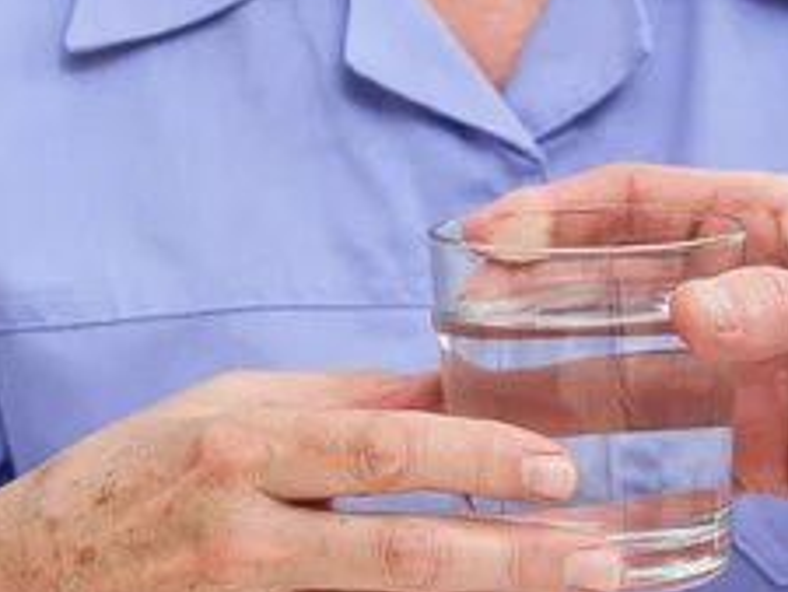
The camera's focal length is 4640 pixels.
distance from camera to the glass of water near (600, 369)? It's about 129 centimeters away.
Set the gripper width for the glass of water near (600, 369): how wide is it? I'd estimate 9 centimeters.
